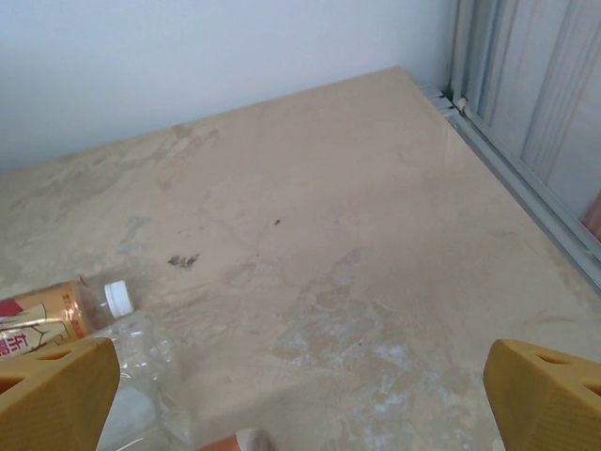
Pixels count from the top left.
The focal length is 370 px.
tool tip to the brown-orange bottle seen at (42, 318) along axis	146 millimetres
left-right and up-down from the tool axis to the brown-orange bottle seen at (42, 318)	left 197 millimetres, down 118 millimetres
